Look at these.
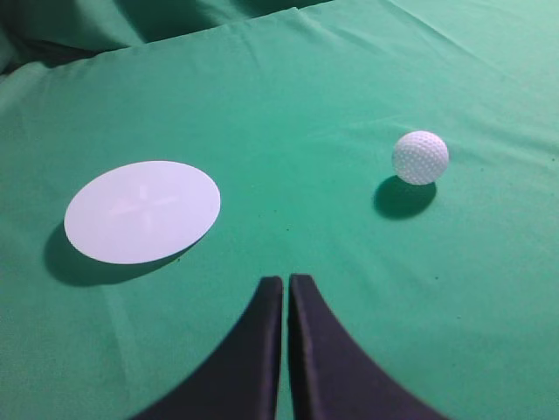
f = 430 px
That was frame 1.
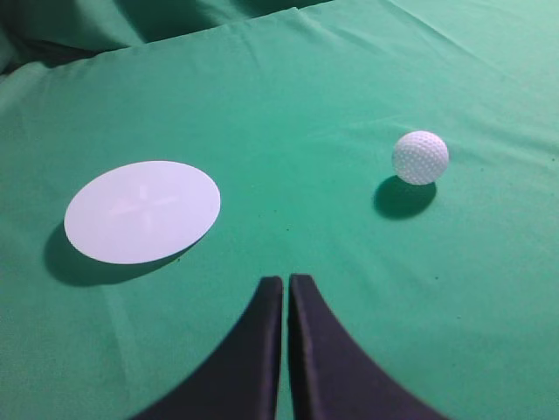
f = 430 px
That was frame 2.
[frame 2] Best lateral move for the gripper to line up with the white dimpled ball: right.
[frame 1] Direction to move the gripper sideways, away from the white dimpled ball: left.
